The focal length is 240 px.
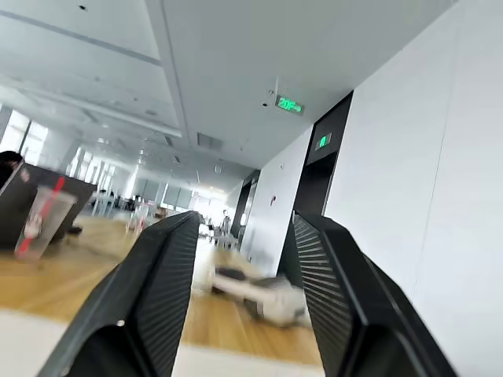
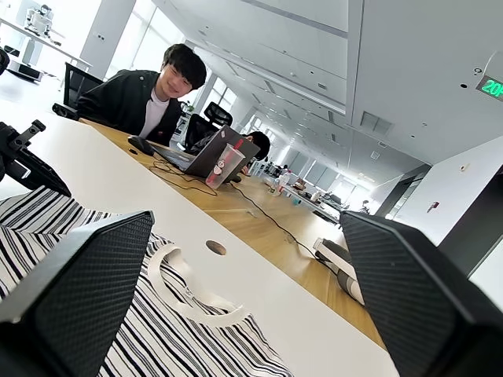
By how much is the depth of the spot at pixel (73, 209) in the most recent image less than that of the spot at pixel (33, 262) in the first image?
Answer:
232 mm.
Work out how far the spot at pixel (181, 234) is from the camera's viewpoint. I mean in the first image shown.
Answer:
80 mm.
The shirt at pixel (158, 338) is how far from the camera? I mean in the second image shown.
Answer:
234 mm.
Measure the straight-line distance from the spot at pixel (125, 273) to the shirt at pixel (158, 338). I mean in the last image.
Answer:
194 mm.
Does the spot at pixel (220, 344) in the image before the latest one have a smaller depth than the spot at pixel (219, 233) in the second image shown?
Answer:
Yes.
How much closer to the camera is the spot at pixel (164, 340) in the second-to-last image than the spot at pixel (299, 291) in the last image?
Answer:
446 mm.
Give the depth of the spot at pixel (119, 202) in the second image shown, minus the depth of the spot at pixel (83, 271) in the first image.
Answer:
-152 mm.
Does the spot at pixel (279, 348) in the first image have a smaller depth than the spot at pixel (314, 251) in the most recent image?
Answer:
Yes.
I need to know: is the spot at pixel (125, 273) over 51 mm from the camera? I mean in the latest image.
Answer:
Yes.
